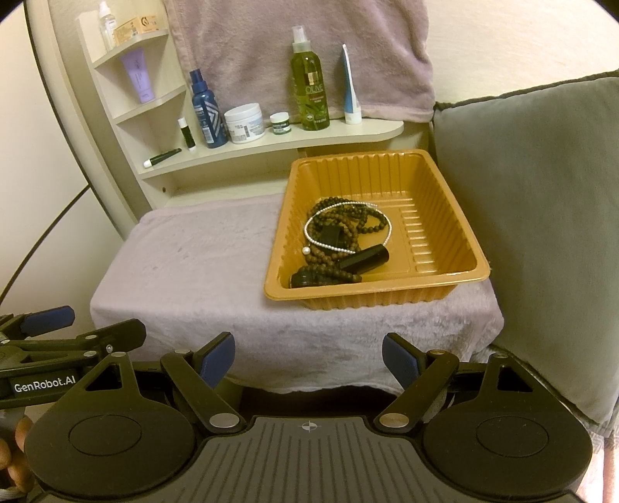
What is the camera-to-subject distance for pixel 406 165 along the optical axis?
0.417 metres

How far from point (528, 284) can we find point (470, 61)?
0.411 metres

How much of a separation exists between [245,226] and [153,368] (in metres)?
0.382

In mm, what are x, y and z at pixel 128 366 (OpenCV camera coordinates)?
(-54, 30, 68)

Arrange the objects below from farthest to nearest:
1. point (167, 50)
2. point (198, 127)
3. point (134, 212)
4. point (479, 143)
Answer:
point (134, 212) > point (198, 127) > point (167, 50) > point (479, 143)

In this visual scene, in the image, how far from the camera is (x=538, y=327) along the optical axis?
25.1cm

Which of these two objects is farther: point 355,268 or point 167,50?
point 167,50

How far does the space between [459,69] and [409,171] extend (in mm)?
241

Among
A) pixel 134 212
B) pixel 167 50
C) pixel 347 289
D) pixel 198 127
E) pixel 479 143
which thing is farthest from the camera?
pixel 134 212

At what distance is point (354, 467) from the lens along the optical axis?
42 mm

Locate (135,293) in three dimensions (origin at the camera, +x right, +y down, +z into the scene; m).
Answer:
(-0.269, 0.043, 0.380)

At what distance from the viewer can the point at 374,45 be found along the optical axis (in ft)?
1.153

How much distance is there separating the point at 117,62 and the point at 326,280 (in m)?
0.556

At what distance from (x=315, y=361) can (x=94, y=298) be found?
38.3 centimetres

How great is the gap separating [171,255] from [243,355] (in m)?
0.202

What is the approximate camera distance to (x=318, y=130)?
436mm

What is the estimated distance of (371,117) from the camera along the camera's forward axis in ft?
1.475

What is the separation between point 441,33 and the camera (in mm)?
345

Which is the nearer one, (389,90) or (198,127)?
(389,90)

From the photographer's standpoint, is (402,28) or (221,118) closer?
(402,28)

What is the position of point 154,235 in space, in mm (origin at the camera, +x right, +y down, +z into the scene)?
(-292, -54, 475)

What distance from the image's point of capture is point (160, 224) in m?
0.497

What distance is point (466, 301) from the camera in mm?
287
